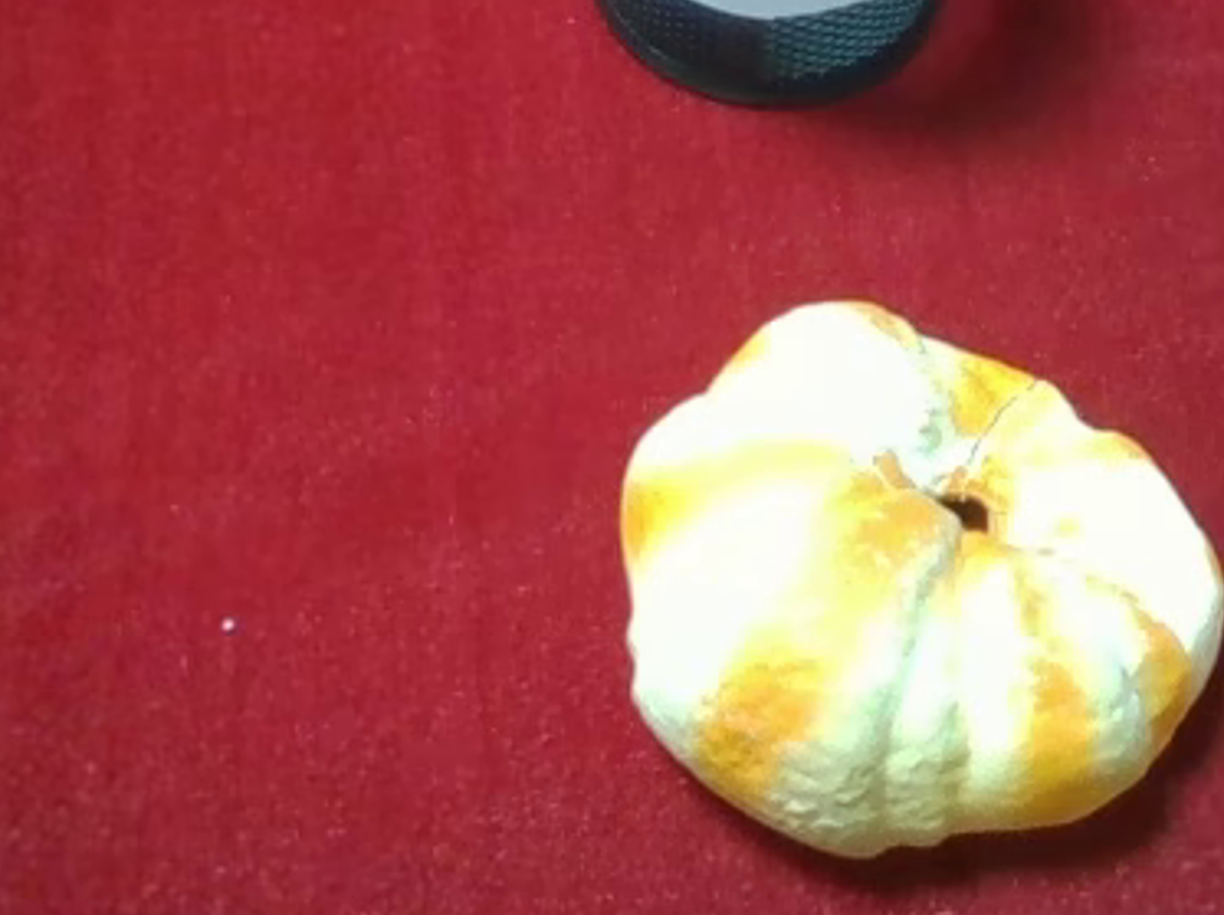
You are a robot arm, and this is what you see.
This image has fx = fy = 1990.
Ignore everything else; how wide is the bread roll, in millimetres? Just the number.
106
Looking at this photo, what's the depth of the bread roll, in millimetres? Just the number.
340
